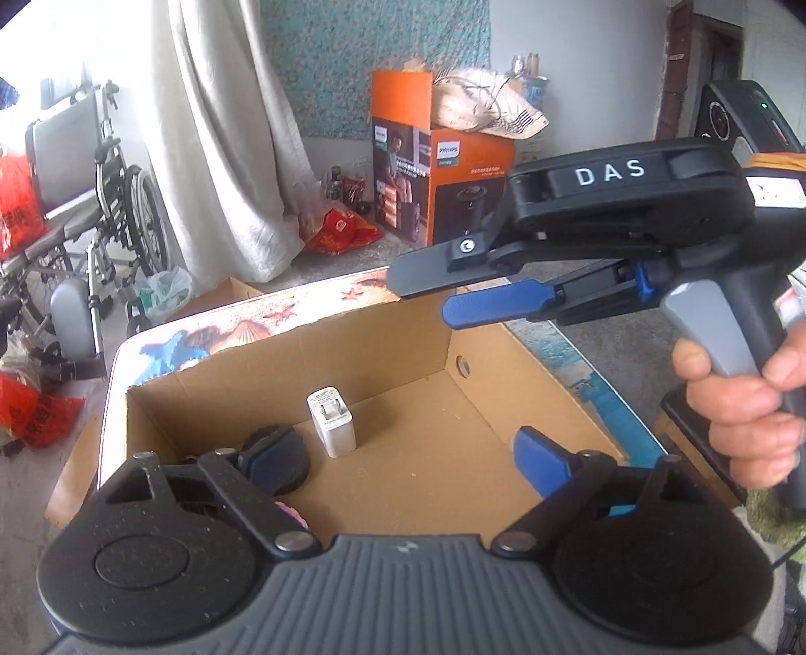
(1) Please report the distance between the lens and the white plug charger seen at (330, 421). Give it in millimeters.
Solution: Around 302mm.
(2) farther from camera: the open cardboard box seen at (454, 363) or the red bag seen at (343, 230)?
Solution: The red bag.
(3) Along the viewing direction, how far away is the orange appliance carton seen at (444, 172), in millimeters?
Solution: I'd say 1278mm.
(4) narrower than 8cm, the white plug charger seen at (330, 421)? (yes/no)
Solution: Yes
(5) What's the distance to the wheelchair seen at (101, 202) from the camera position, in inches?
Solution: 32.3in from the camera.
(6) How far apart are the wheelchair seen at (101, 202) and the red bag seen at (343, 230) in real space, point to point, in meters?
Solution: 0.934m or so.
